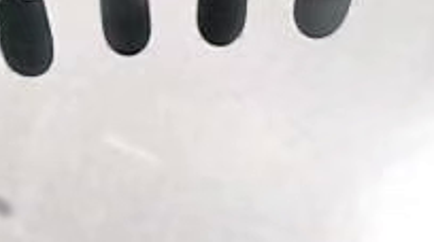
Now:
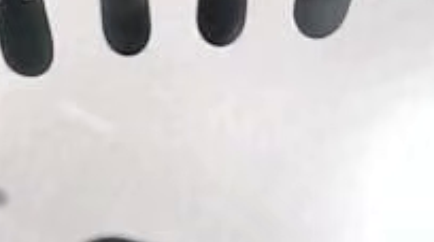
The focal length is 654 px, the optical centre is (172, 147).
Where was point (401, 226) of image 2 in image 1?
out of view
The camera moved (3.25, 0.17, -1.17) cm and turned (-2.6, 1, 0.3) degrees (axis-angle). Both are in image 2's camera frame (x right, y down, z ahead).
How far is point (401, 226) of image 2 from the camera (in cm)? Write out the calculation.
Match in image 1: out of view, so can't triangulate
Depth by eye ≈ 53.2 cm
